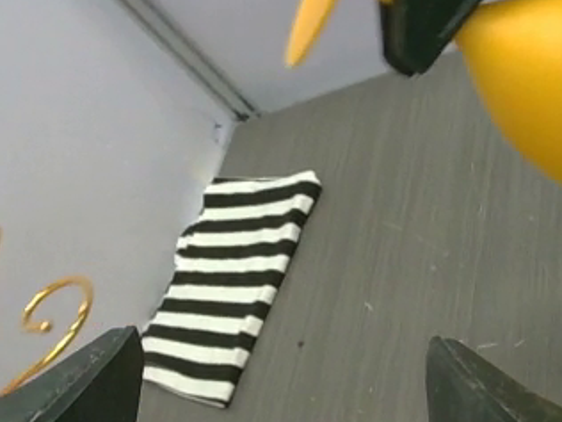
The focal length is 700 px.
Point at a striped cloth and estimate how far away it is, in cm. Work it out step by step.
Position in the image: (233, 255)
Edges: (174, 390), (266, 178)
Size in pixels = √((266 - 174)² + (390 - 178)²) = 231 px
Real size ≈ 27.9 cm
Depth = focal length · real size / size in pixels = 700 · 27.9 / 231 = 84.5 cm
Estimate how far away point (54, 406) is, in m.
0.10
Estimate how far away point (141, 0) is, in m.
0.91
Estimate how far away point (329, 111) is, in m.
0.88
